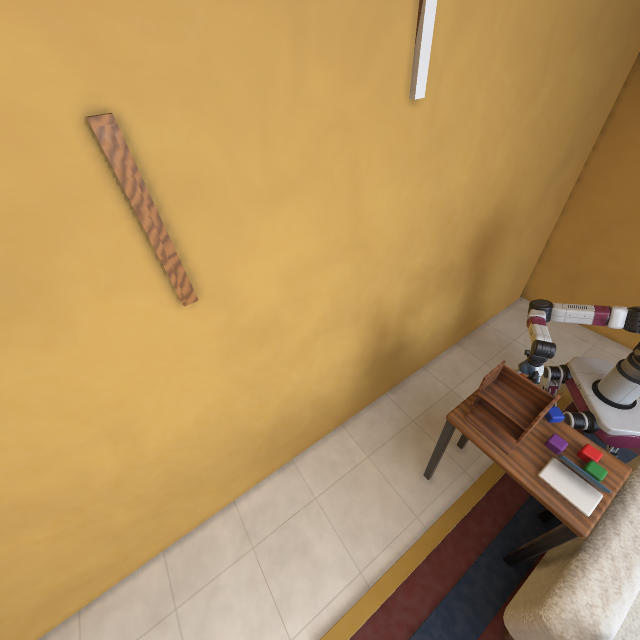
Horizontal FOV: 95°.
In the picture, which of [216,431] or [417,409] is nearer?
[216,431]

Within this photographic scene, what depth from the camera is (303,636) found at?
1.45 m

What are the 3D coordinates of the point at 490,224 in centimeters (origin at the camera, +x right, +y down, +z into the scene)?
(111.5, -62.5, 191.2)

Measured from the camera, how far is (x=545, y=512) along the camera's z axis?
163.4 cm

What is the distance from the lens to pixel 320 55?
82.5cm

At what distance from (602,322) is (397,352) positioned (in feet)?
3.63

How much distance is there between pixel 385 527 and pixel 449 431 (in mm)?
782

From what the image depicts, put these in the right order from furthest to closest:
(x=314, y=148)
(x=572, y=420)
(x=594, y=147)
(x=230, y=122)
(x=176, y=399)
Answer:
(x=594, y=147) > (x=572, y=420) > (x=176, y=399) > (x=314, y=148) > (x=230, y=122)

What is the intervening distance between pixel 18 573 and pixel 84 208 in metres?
1.56

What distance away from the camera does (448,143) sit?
1298mm

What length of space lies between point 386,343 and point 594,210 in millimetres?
2083

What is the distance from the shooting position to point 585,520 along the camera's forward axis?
1.08 meters

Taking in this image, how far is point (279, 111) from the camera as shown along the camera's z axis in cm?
84.1

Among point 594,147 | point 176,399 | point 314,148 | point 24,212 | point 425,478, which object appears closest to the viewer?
point 24,212

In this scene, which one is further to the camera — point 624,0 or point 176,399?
point 624,0

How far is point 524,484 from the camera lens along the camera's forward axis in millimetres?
1184

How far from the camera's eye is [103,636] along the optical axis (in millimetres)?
1505

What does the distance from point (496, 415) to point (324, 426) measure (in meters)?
1.16

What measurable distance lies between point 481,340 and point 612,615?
202.2 centimetres

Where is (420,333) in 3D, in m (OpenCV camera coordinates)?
(0.754, 0.101, 2.192)

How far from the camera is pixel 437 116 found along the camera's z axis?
3.875 ft

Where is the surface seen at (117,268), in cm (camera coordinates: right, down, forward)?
(-56.7, -14.4, 81.9)
